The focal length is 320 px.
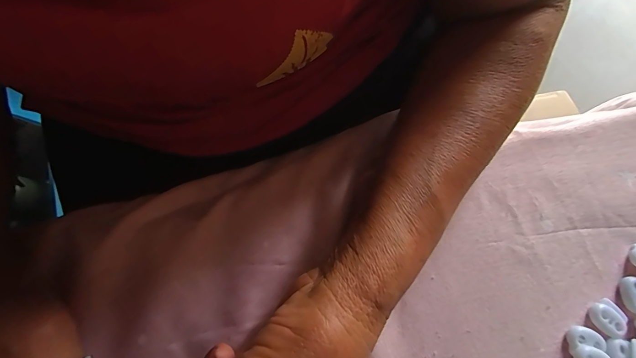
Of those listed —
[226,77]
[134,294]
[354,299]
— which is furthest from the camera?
[134,294]

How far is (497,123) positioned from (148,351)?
9.52 inches

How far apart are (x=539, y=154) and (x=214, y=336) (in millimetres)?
252

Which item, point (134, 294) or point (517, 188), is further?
point (517, 188)

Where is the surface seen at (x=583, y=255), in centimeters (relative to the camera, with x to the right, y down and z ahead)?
(17.7, 5.1, 21.7)

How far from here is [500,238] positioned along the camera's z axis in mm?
218

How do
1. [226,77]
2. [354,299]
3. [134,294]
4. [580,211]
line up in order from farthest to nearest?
[580,211]
[134,294]
[226,77]
[354,299]

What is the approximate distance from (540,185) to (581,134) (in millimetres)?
52

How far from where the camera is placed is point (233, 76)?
0.172m

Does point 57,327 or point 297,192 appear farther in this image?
point 297,192

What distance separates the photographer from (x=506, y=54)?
0.595 ft

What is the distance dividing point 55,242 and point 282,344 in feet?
0.553

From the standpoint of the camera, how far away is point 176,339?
195mm

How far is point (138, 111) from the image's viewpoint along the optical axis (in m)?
0.202

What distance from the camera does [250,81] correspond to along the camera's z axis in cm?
18.0

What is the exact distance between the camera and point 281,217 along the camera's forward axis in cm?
21.2

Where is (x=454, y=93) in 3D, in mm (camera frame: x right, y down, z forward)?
(78, -49, 185)

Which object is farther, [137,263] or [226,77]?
[137,263]

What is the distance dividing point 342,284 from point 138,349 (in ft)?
0.442

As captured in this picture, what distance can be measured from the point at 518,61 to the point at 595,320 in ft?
0.551

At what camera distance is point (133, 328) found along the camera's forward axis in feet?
0.628

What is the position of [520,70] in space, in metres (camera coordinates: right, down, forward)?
(0.114, -0.061, 0.181)

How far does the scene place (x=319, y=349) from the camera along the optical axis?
132 mm
